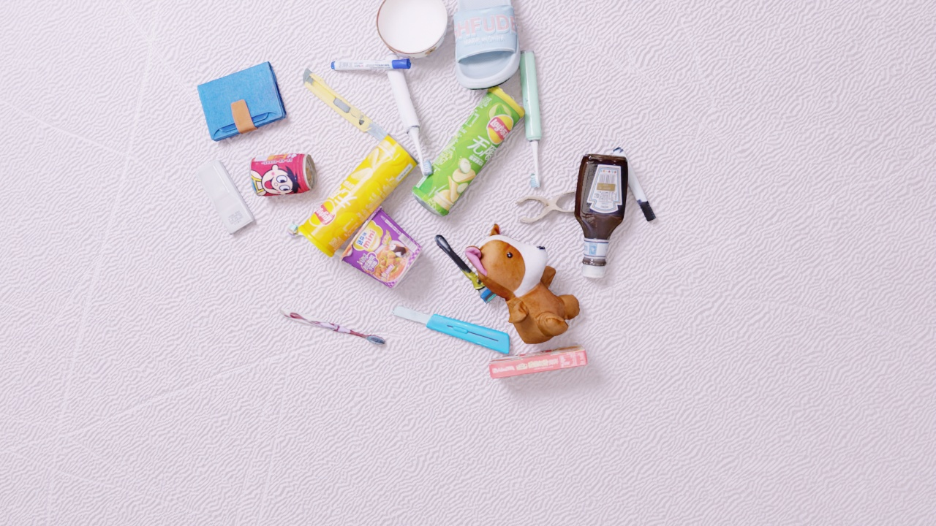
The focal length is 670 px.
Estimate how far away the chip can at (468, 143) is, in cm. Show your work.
Opposite edges: (511, 96), (424, 207)
True size across the line of sight ≈ 22.6 cm
Apparent size = √((511 − 424)² + (207 − 96)²) = 141 px
Depth = focal length × true size ÷ apparent size = 670 × 22.6 ÷ 141 = 107.4 cm
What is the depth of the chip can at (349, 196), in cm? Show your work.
Opposite edges: (404, 149), (312, 243)
True size across the line of sight ≈ 21.2 cm
Apparent size = √((404 − 312)² + (243 − 149)²) = 132 px
Depth = focal length × true size ÷ apparent size = 670 × 21.2 ÷ 132 = 107.6 cm
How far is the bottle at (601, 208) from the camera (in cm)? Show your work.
Opposite edges: (605, 154), (592, 278)
True size across the line of sight ≈ 19.8 cm
Apparent size = √((605 − 592)² + (278 − 154)²) = 125 px
Depth = focal length × true size ÷ apparent size = 670 × 19.8 ÷ 125 = 106.1 cm
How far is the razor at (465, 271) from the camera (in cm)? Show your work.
Opposite edges: (435, 236), (491, 300)
True size across the line of sight ≈ 14.0 cm
Apparent size = √((491 − 435)² + (300 − 236)²) = 85 px
Depth = focal length × true size ÷ apparent size = 670 × 14.0 ÷ 85 = 110.4 cm
